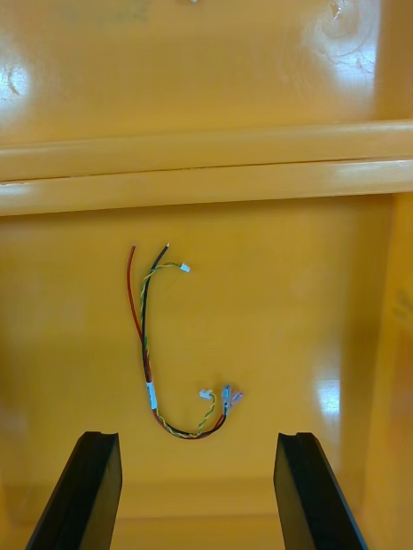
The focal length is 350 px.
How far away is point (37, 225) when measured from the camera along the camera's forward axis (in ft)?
0.730

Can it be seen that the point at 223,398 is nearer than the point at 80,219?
No

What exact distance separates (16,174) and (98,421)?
196mm

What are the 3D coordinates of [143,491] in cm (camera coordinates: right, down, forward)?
(-5.3, 18.2, 29.1)

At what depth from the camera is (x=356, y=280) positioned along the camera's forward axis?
23.7 centimetres

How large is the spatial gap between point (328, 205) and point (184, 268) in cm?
10.0

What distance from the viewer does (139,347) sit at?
0.822ft

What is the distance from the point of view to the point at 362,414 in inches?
10.66

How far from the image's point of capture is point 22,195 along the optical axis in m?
0.156

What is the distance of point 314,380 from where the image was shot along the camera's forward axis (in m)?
0.261

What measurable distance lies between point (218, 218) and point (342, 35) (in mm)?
123

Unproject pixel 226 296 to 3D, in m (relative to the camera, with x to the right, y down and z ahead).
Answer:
(0.014, 0.015, 0.240)

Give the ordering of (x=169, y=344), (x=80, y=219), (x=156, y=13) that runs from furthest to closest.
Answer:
1. (x=169, y=344)
2. (x=80, y=219)
3. (x=156, y=13)

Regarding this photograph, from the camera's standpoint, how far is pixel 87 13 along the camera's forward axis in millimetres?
188

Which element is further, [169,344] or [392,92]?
[169,344]

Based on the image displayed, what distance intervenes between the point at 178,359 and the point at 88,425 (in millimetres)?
93

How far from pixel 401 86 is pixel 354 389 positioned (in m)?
0.205

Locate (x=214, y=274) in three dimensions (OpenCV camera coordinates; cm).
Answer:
(0.5, -0.1, 23.5)

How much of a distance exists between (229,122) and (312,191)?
0.080m

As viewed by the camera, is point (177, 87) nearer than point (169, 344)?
Yes

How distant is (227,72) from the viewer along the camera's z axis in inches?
7.80

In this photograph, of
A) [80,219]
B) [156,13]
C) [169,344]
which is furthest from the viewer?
[169,344]

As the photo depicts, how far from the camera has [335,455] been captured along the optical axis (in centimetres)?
28.3
